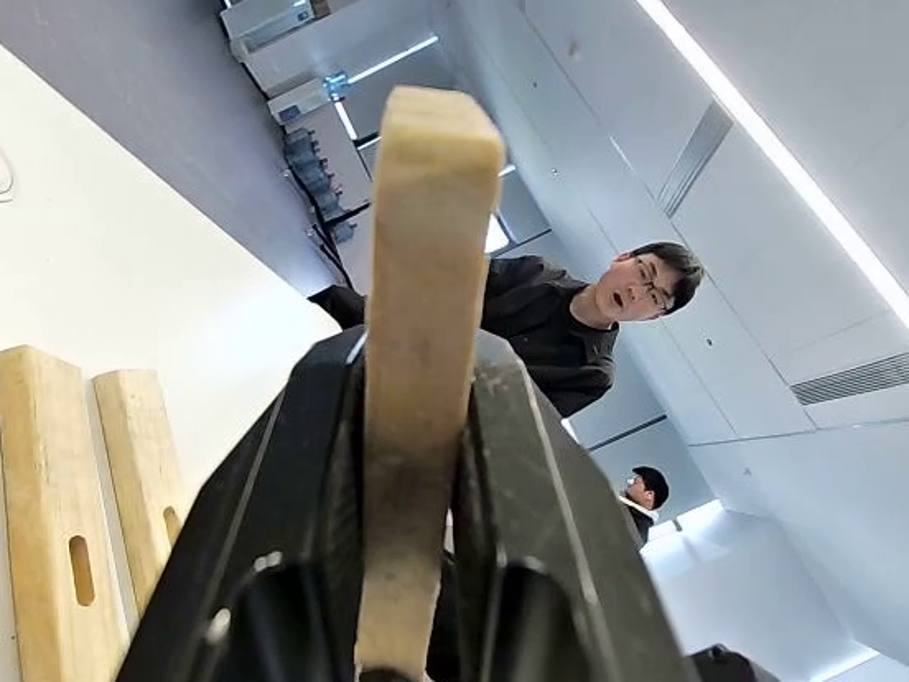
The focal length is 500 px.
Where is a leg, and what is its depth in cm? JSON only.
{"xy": [425, 223], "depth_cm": 5.8}
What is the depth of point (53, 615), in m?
0.202
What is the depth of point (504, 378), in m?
0.074
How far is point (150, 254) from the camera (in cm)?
44.8
